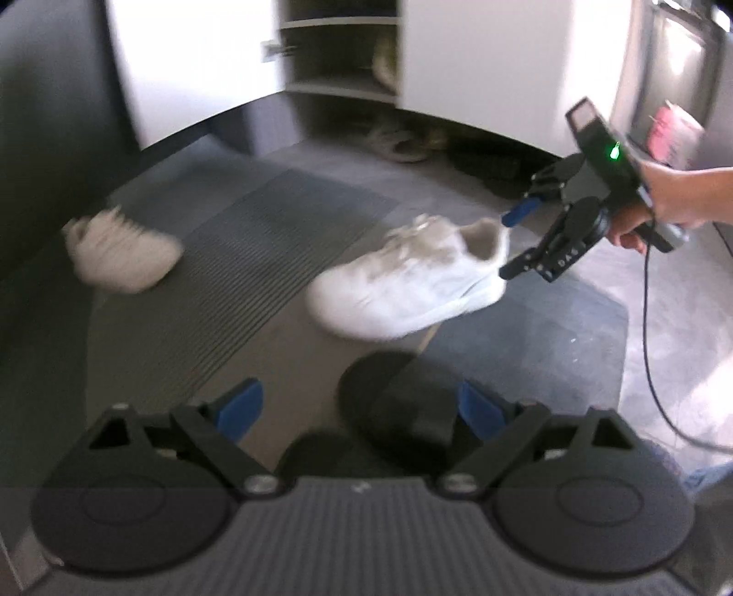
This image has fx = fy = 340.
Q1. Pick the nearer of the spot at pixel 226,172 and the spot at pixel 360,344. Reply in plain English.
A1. The spot at pixel 360,344 is the nearer one.

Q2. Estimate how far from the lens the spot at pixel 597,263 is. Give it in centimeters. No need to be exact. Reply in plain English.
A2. Around 53 centimetres.

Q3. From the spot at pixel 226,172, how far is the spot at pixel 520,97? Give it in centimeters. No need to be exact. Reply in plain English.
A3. approx 66 centimetres

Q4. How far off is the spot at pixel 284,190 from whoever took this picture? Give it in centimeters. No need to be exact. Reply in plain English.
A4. The camera is 66 centimetres from the spot at pixel 284,190.

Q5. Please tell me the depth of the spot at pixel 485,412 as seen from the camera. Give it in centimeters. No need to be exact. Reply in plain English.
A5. It's 11 centimetres away.

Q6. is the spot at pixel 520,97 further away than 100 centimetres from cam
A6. No.

